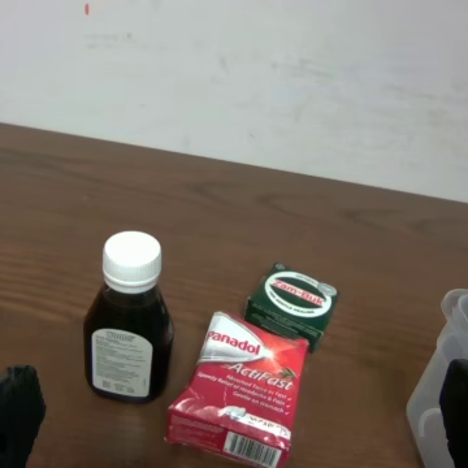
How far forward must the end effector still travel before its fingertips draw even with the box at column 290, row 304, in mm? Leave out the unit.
202

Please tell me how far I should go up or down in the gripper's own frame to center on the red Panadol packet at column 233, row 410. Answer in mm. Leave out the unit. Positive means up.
-120

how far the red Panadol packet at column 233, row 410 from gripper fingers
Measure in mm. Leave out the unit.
155

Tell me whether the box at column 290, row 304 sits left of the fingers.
No.

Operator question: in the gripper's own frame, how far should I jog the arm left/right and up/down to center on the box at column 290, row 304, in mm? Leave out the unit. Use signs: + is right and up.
(46, -122)

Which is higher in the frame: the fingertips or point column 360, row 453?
The fingertips.

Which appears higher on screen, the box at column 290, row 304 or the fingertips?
The box at column 290, row 304.

